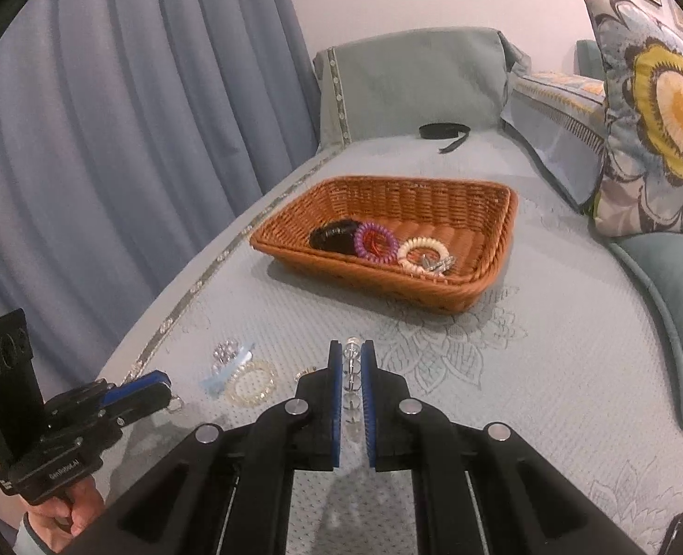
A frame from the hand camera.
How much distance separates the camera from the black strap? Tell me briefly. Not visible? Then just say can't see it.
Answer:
83.9 centimetres or so.
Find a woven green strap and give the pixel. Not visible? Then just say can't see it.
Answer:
can't see it
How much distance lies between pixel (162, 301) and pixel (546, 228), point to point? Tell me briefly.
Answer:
Approximately 63.5 centimetres.
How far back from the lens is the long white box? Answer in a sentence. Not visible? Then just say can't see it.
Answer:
can't see it
